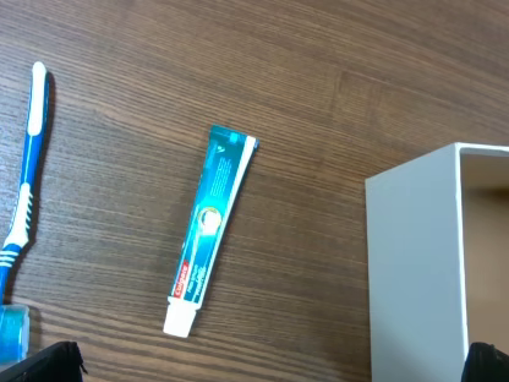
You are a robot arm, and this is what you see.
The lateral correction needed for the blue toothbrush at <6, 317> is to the left.
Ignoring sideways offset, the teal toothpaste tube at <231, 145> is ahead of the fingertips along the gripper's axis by 202 mm.
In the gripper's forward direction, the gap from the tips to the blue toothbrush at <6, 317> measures 106 mm.
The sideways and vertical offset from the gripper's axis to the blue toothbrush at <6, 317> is 153 mm left and 76 mm down.
